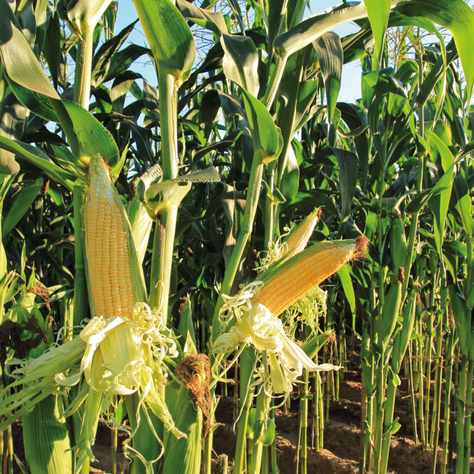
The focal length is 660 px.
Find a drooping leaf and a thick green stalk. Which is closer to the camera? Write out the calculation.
Drooping leaf: at (445, 194), depth ~ 135.5 cm
Thick green stalk: at (167, 174), depth ~ 82.5 cm
Compare the depths: 82.5 < 135.5
Answer: thick green stalk
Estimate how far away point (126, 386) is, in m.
0.766
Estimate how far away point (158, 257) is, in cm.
82.4
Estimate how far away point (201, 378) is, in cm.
80.4
